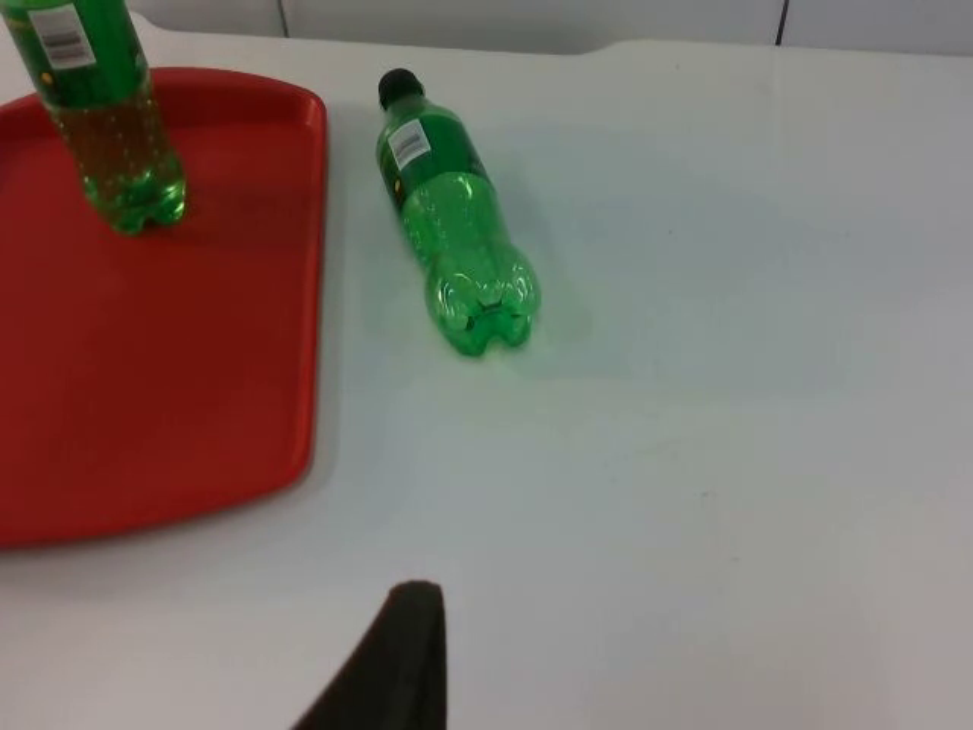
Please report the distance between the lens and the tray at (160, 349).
53cm.
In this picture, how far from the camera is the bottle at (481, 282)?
49cm.
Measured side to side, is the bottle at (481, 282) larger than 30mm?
Yes.
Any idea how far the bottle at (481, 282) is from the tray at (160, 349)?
19cm.
